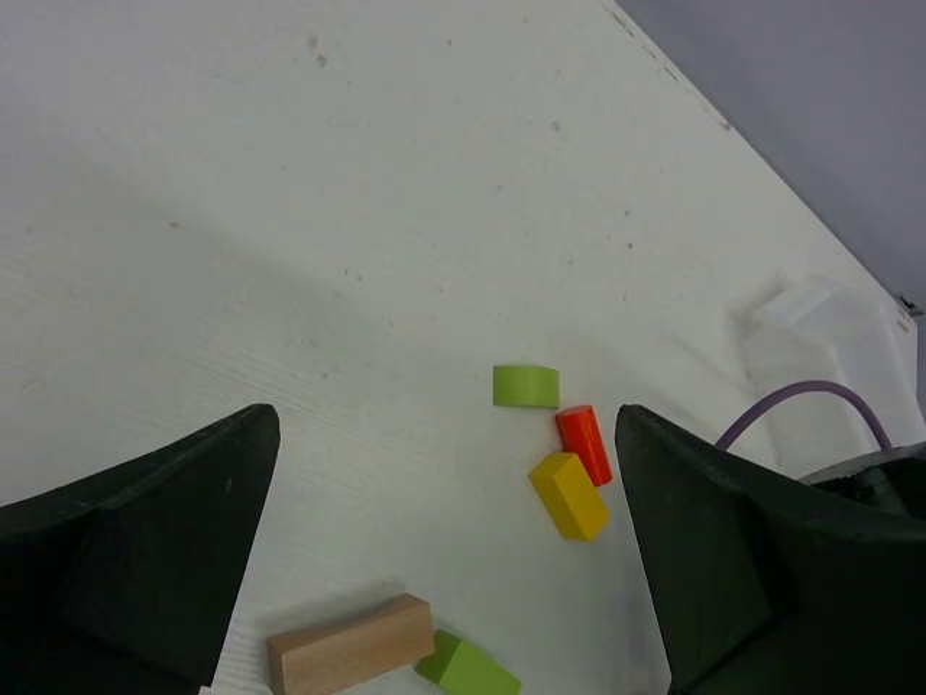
If this photo were mirrored left-to-right, would the plain tan rectangular wooden block near (316, 659) then appear to the left of the green block near (518, 384)?
No
Ranked by vertical place in the image, with rank 1 nearest the top edge, which of the plain tan rectangular wooden block near (316, 659) or the green block near (518, 384) has the lower-numbered rank?
The green block
In image coordinates where x increases rightward, what sign, positive or negative, does the horizontal displacement from the green block near (518, 384) to the plain tan rectangular wooden block near (316, 659) have?
Negative
If you had to nudge the yellow block near (573, 503) into the gripper's reach, which direction, right or left, in the camera frame would you nudge it?
Left
